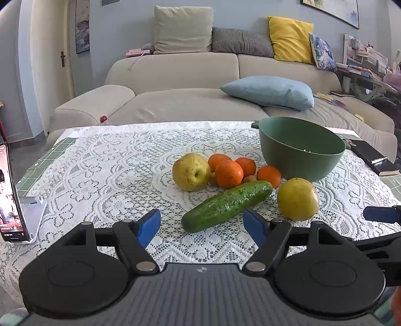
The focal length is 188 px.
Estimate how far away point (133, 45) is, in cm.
122.4
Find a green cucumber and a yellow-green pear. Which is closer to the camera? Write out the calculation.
Green cucumber: pixel (226, 206), depth ≈ 24.7 cm
Yellow-green pear: pixel (191, 171), depth ≈ 28.7 cm
Depths: 24.7 < 28.7
Closer: green cucumber
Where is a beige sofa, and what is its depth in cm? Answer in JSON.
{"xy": [175, 83], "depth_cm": 121.2}
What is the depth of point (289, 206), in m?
0.24
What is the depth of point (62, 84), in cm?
205.2
